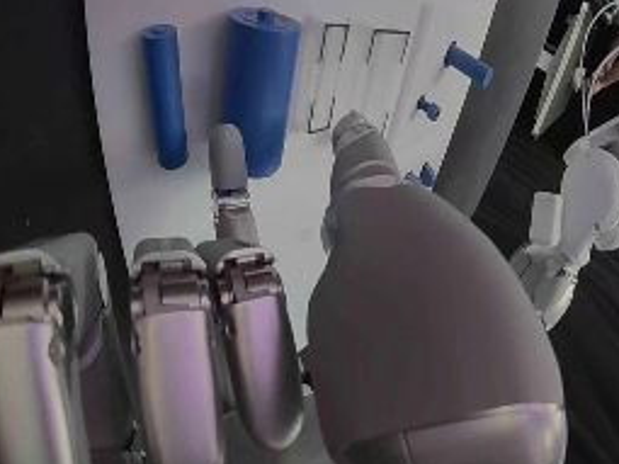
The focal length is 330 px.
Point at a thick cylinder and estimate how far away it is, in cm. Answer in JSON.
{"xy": [260, 74], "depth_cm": 13.2}
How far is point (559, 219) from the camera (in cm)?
30.3
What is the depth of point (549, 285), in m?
0.323
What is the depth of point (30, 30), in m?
0.085
